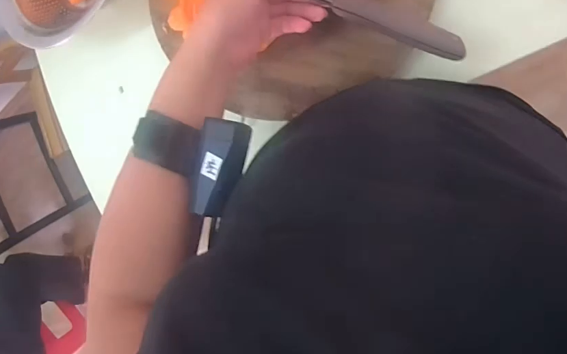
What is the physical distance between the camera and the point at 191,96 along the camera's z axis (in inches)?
12.11

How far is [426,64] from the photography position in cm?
42.9

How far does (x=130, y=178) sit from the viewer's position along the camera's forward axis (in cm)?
30.2

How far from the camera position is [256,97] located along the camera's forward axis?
1.515 ft

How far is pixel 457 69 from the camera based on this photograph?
432mm

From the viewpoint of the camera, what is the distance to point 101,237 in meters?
0.296

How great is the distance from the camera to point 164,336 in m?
0.173

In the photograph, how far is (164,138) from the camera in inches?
11.89

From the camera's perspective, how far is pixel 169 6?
0.456 m
